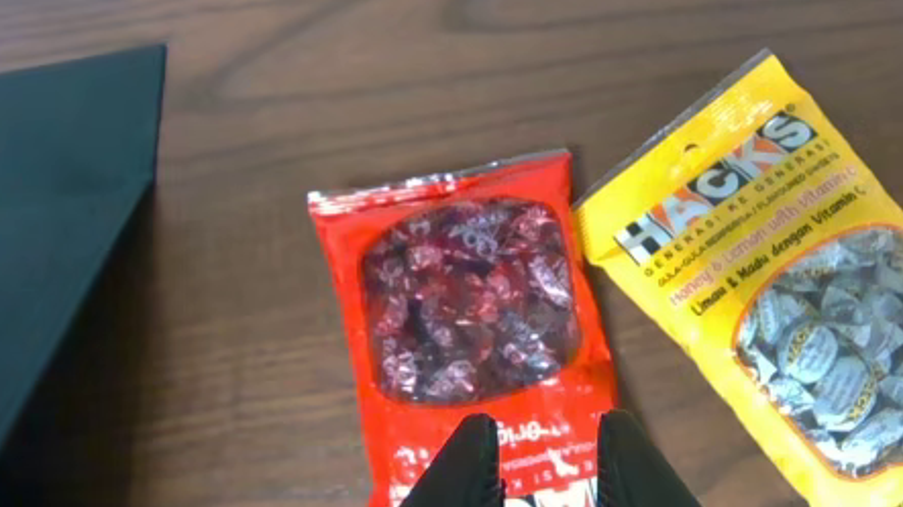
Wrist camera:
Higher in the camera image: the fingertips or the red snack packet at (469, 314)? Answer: the red snack packet at (469, 314)
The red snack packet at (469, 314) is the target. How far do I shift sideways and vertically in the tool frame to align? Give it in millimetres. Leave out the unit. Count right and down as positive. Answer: [-27, 64]
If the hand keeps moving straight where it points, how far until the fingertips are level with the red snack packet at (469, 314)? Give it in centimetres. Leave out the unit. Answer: 14.1
